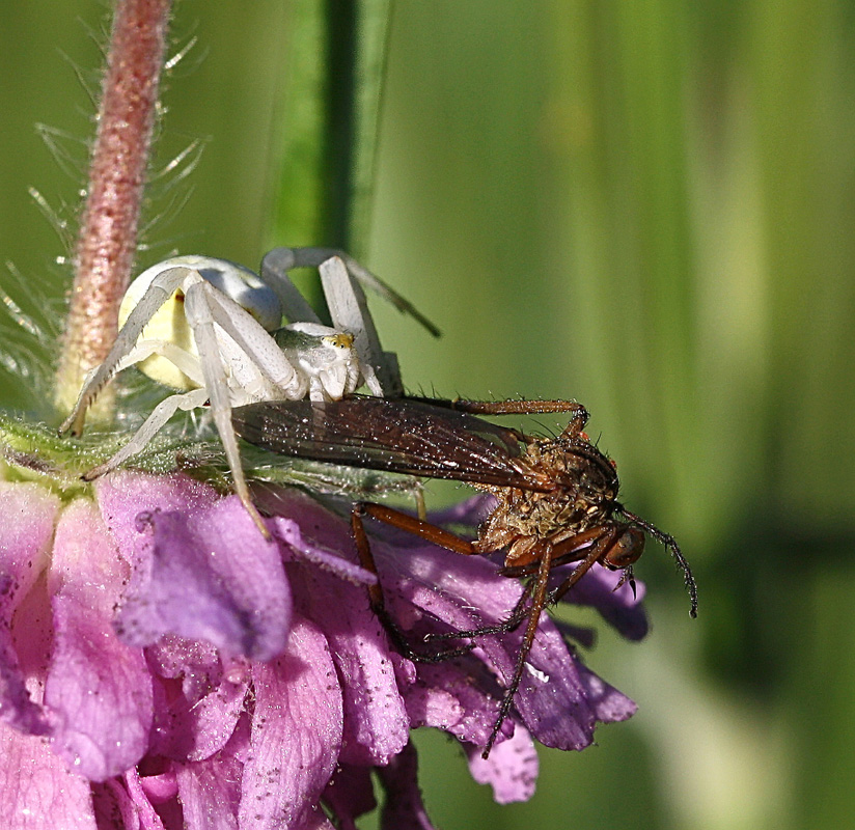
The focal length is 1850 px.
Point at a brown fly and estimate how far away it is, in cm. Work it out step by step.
Pixel: (491, 463)
Edges: (242, 407), (693, 581)
Size in the image = √((693 − 242)² + (581 − 407)²) = 483 px
Actual size ≈ 1.5 cm
Depth = focal length × actual size / size in the image = 1850 × 1.5 / 483 = 5.7 cm
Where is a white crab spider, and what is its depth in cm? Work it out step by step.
Pixel: (241, 341)
Edges: (85, 382), (412, 310)
Size in the image = √((412 − 85)² + (382 − 310)²) = 335 px
Actual size ≈ 1.1 cm
Depth = focal length × actual size / size in the image = 1850 × 1.1 / 335 = 6.1 cm
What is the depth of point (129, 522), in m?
0.053
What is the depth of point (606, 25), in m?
0.077
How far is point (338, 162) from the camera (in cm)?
6.5
